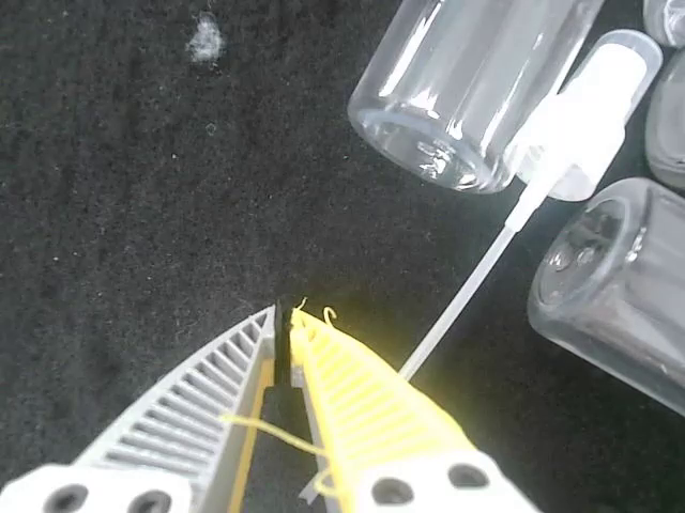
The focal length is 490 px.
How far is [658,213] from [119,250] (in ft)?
0.416

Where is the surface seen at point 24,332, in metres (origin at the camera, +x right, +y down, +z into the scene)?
(-0.083, 0.023, 0.132)

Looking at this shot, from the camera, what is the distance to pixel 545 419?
128mm

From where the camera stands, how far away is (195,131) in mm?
137

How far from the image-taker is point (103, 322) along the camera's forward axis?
132mm

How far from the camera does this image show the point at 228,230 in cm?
13.5

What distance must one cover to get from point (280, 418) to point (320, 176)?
0.067 metres

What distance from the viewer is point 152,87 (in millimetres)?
138

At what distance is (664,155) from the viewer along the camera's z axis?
0.126 m

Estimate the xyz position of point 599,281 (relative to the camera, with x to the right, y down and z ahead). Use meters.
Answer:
(0.051, 0.006, 0.092)

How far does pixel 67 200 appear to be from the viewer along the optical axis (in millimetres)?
135

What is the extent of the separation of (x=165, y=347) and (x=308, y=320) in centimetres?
4.1

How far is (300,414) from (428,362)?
3.7 cm

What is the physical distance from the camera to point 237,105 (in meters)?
0.137

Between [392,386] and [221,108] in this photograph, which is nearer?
[392,386]

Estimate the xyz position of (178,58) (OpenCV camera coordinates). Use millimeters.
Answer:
(-43, -54, 138)

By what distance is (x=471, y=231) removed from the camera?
133 millimetres

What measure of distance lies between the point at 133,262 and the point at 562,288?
10.8 cm

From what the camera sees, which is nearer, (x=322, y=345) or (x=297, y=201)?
(x=322, y=345)
